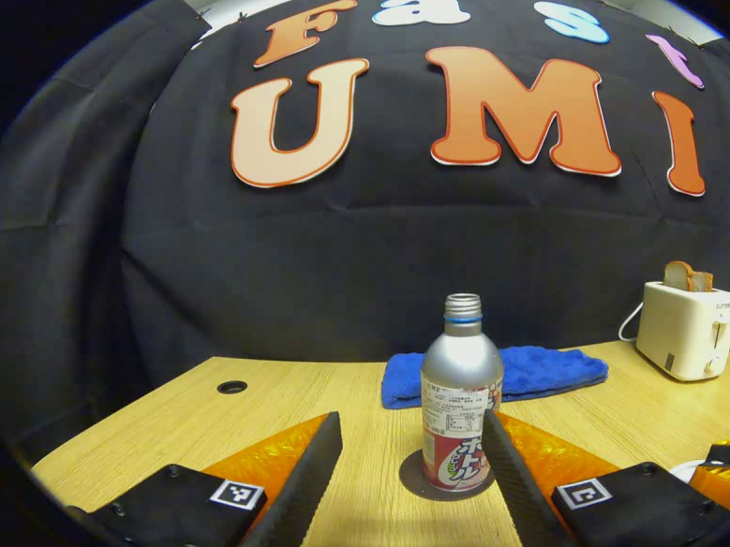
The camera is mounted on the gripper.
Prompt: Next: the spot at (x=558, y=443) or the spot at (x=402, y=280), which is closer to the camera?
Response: spot at (x=558, y=443)

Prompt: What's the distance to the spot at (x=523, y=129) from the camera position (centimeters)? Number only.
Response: 44.0

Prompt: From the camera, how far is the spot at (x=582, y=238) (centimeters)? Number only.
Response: 45.7

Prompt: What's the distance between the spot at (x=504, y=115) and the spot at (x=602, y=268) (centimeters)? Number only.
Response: 39.0

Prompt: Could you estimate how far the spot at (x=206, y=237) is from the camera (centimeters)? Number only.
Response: 55.5

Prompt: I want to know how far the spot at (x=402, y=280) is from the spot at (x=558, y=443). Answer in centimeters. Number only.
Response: 41.9

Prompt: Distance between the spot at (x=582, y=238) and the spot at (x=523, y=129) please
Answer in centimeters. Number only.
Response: 26.2

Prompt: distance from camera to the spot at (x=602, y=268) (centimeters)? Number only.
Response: 45.8

